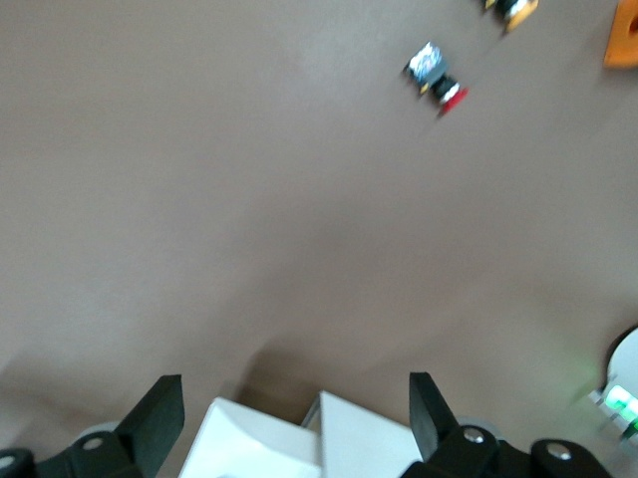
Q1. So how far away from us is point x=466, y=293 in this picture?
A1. 55.9cm

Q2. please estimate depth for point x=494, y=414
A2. 61.4cm

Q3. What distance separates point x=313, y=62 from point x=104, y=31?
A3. 25.2cm

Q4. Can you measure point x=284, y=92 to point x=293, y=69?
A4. 2.9cm

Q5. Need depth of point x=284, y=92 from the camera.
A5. 48.1cm

